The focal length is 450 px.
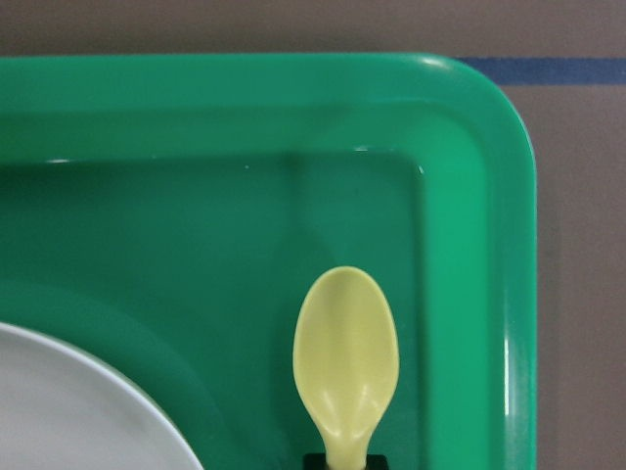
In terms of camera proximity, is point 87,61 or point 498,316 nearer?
point 87,61

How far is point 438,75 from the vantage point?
12.8 cm

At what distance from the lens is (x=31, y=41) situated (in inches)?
5.70

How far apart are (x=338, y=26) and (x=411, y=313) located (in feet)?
0.342

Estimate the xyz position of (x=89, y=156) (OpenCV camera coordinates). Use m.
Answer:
(-0.073, -0.026, 0.148)

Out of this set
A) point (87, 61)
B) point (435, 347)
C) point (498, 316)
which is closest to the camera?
point (87, 61)

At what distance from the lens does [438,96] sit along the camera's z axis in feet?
0.425

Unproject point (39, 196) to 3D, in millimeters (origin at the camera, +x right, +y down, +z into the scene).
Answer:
(-89, -13, 148)

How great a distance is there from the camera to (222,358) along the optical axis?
16.1cm

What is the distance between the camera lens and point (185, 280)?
0.157 metres

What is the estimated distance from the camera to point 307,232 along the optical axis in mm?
160

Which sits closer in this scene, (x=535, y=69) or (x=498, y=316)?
(x=498, y=316)

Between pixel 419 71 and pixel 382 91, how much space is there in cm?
1.2

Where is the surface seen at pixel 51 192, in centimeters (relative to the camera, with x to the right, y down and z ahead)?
(-8.6, -1.5, 14.8)

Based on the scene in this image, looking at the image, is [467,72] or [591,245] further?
[591,245]

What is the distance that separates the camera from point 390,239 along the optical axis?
0.164 meters

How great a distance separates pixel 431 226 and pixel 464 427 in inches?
2.81

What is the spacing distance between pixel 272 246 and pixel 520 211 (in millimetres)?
81

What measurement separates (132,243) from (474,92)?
0.387 feet

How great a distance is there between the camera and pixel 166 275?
0.511ft

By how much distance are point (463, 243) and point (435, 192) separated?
0.80 inches

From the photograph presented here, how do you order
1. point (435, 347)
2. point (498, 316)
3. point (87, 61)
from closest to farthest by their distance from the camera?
point (87, 61) < point (498, 316) < point (435, 347)

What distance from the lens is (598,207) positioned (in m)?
0.174
